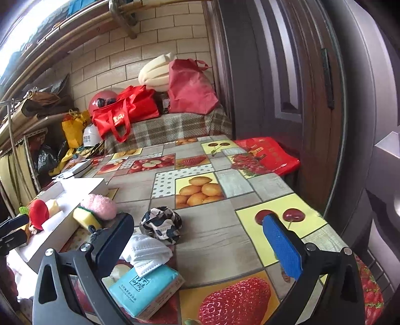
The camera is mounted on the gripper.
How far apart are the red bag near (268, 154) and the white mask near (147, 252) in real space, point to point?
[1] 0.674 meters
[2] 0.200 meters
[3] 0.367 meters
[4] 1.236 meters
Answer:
[1]
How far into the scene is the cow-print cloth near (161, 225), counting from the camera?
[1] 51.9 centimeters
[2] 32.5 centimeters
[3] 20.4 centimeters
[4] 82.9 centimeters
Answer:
[3]
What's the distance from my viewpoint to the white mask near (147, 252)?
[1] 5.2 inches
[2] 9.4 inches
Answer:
[1]
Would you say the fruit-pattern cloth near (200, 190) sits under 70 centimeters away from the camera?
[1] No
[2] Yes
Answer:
[2]
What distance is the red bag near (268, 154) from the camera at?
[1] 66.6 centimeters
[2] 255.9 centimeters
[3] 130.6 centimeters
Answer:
[1]
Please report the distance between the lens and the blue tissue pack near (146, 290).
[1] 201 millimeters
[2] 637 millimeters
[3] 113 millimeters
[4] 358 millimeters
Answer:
[3]
